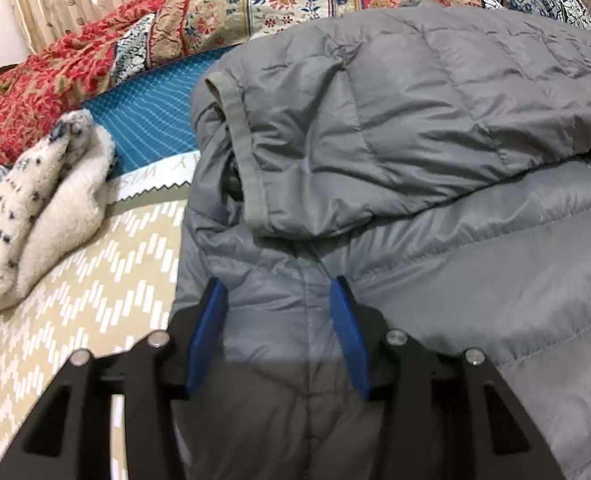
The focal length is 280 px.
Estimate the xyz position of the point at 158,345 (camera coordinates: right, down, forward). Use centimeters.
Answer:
(-3.9, 3.1, 6.8)

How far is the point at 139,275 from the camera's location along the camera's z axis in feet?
0.468

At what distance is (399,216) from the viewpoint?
113mm

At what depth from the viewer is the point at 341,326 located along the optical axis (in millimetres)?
94

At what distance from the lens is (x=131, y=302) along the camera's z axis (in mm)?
131

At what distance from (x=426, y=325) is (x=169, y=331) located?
8.7 cm

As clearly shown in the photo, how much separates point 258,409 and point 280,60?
0.159 meters

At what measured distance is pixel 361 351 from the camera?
7.5 cm

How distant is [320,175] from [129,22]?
2.811ft

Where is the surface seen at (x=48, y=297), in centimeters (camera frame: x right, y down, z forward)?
(-18.3, 4.8, 14.2)

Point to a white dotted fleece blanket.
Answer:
(26, 216)

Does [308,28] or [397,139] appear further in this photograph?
[308,28]

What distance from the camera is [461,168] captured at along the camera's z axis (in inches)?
4.03

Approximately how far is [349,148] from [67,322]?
0.638ft

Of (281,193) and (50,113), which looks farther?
(50,113)

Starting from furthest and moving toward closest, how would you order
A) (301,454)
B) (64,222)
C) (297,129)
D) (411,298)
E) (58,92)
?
(58,92) > (64,222) > (297,129) > (411,298) > (301,454)

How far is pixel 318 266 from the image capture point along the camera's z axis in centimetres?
11.8

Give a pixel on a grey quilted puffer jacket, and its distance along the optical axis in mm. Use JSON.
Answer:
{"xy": [429, 140], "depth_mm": 105}

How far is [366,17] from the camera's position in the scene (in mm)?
129
